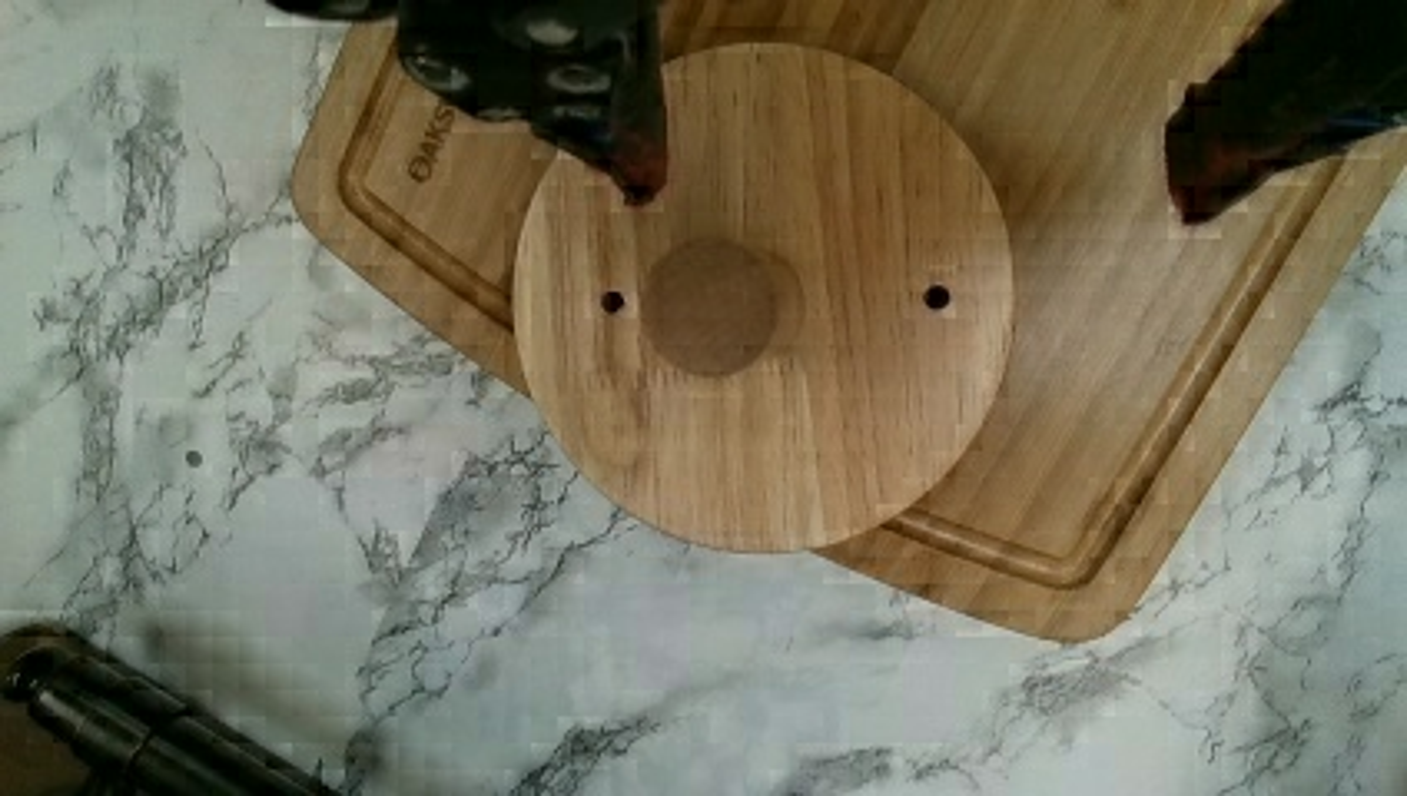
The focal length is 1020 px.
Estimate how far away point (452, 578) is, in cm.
35.7
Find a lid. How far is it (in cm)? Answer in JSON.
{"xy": [764, 300], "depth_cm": 22.0}
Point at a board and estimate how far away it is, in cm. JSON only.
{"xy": [1159, 366], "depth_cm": 29.4}
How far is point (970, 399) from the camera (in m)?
0.280
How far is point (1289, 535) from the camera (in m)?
0.311
